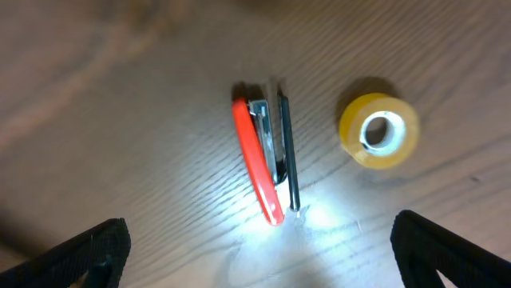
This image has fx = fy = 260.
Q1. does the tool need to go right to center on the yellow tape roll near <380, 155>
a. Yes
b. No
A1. a.

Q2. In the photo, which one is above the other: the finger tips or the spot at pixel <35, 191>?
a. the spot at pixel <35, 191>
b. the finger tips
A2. a.

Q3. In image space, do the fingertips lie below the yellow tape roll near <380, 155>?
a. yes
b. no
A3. a.

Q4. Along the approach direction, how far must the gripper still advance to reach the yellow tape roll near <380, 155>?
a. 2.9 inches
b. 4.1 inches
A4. b.

